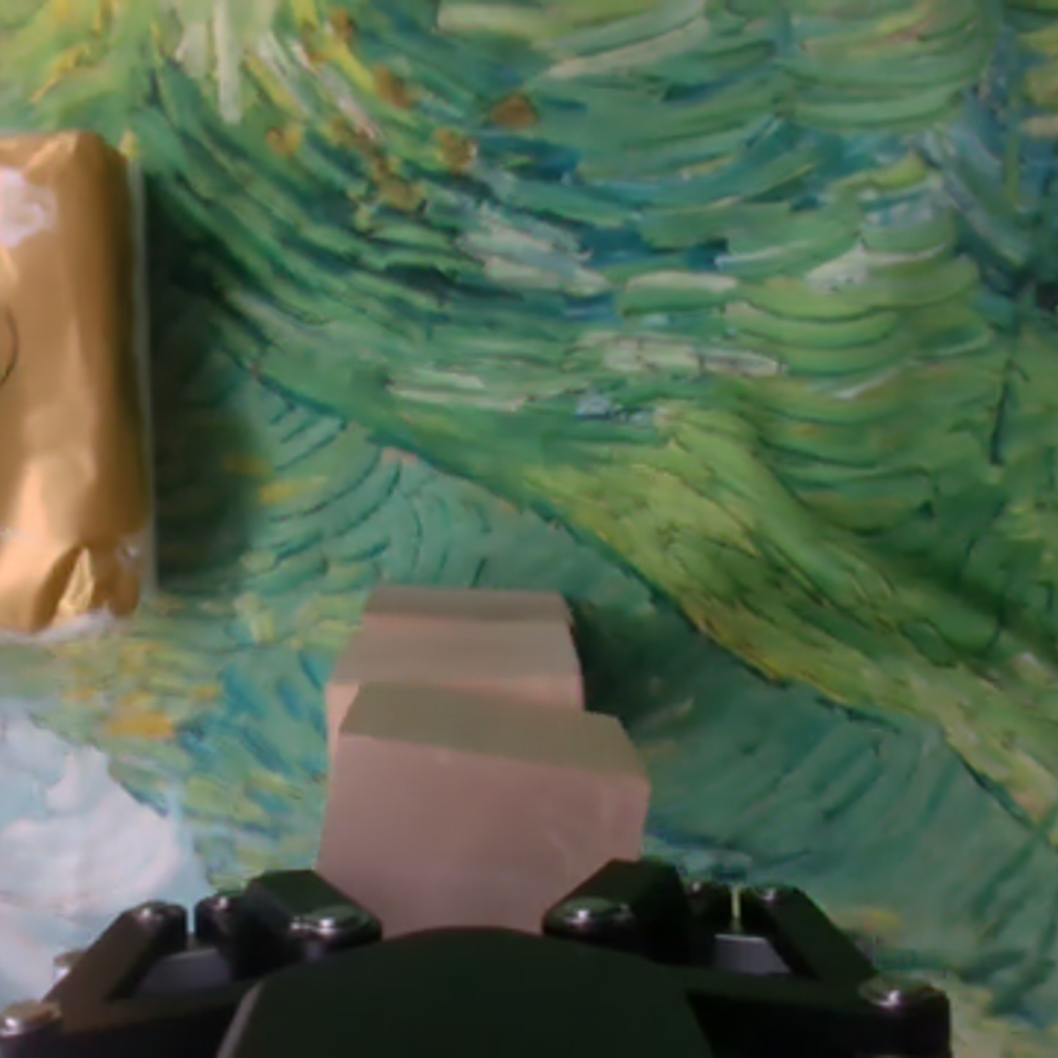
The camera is 16 inches above the table.
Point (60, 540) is 2 inches above the table.
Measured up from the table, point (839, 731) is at 0 inches.
